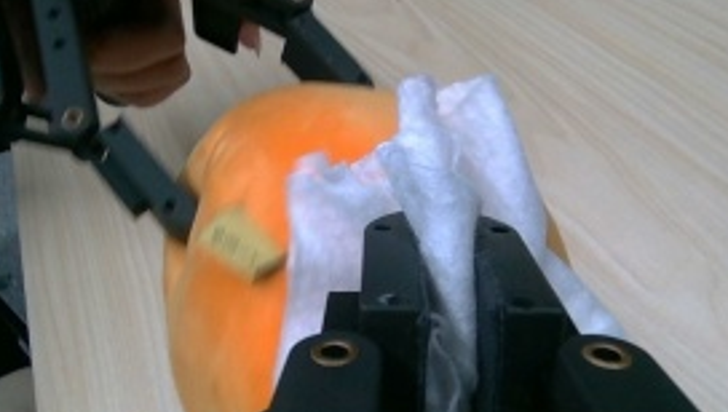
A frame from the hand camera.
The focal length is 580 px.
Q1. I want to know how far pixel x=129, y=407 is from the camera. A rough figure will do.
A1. 23 centimeters.

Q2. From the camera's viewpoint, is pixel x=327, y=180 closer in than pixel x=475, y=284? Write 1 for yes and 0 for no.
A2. 0

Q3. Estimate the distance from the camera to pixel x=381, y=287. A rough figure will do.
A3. 8 centimeters.

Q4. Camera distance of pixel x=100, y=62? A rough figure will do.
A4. 21 centimeters.

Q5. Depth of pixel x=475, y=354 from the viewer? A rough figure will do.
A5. 9 centimeters.

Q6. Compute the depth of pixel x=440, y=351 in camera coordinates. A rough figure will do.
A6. 9 centimeters.

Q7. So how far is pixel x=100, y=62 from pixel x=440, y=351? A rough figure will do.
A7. 18 centimeters.

